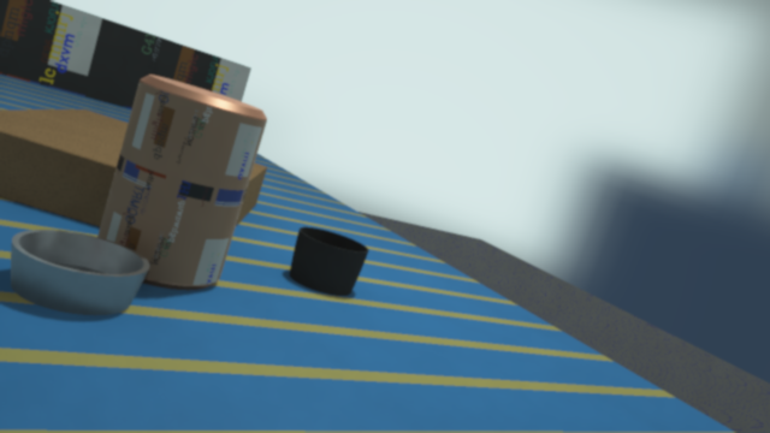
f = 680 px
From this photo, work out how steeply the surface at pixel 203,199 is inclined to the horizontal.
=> approx. 90 degrees
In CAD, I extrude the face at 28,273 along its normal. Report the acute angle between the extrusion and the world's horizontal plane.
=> approx. 11 degrees
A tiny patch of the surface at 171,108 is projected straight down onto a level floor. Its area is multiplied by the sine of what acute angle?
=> approx. 0 degrees
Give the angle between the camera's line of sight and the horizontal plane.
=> approx. 8 degrees
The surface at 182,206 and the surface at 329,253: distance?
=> approx. 5 inches
